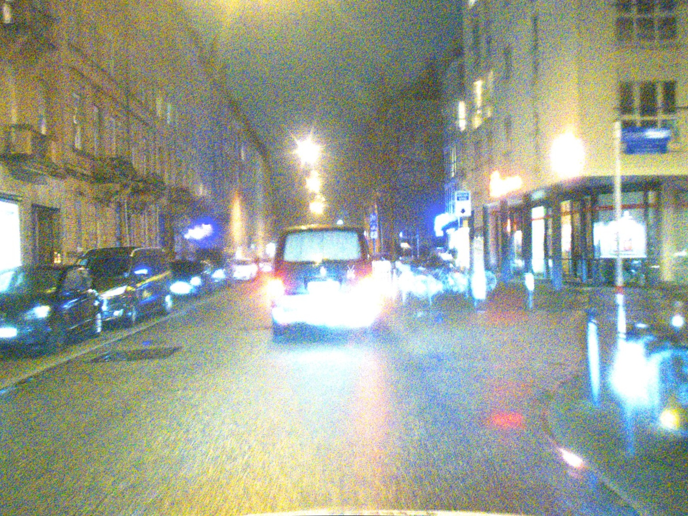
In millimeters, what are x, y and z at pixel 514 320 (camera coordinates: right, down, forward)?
(3662, 1269, 14867)

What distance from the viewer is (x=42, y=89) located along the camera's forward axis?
75.3 ft

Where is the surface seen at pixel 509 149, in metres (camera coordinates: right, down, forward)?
(6.56, -4.08, 27.41)

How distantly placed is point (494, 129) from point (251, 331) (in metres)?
18.6

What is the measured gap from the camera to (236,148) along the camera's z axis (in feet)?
244

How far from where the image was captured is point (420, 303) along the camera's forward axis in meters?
20.5

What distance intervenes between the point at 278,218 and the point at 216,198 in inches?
1927

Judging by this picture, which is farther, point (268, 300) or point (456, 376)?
point (268, 300)

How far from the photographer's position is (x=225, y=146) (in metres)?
65.5

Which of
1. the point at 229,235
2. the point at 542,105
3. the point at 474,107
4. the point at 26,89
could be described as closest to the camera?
the point at 26,89

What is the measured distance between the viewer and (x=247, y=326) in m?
15.0

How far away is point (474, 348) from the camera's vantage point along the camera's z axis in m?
10.9

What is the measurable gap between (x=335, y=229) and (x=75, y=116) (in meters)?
17.8

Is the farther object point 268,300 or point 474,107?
point 474,107

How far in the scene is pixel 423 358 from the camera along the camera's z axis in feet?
32.2

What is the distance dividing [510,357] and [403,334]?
2.92 metres

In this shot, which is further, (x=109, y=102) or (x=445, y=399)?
(x=109, y=102)

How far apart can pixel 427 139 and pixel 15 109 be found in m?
50.8

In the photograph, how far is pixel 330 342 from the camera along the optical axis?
11631mm

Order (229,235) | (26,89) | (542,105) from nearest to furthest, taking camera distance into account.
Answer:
1. (26,89)
2. (542,105)
3. (229,235)

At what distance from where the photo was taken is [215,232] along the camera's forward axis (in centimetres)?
5907

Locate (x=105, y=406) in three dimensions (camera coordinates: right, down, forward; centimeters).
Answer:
(-252, 150, 735)

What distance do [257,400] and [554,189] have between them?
1676 cm
